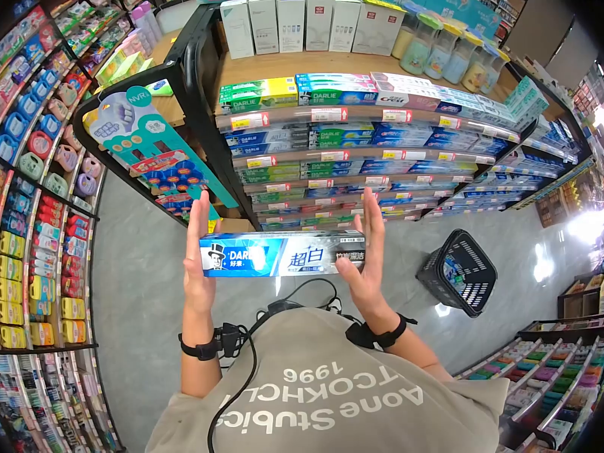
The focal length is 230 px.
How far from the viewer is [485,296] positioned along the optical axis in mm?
1073

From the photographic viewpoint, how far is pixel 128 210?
164.4 cm

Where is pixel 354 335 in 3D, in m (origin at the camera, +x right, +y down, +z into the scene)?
(0.099, 0.201, 0.389)

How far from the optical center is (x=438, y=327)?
1492 mm

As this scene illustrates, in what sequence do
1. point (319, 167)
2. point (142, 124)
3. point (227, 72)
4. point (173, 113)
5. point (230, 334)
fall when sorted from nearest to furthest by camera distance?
1. point (230, 334)
2. point (142, 124)
3. point (173, 113)
4. point (227, 72)
5. point (319, 167)

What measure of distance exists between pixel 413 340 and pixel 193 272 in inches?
14.86

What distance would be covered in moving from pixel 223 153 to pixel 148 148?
0.798ft

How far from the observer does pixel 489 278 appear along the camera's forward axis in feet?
3.704

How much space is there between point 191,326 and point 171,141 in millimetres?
501

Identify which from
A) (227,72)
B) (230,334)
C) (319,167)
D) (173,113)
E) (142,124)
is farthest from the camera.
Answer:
(319,167)

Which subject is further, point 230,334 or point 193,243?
point 230,334

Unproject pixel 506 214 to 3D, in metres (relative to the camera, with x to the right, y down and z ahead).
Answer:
(2.103, -0.133, 1.692)

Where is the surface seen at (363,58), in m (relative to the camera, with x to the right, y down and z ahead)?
(0.207, -0.549, 0.596)

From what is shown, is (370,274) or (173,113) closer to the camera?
(370,274)

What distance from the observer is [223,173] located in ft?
2.513

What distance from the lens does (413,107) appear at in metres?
0.535

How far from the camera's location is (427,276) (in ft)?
4.368

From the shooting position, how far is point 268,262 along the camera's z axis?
1.035 feet

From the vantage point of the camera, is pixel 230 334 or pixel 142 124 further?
pixel 142 124

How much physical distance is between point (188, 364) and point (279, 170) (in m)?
0.662

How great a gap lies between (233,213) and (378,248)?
1014 millimetres

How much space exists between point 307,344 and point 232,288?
47.08 inches

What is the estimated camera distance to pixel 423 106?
53.1 cm
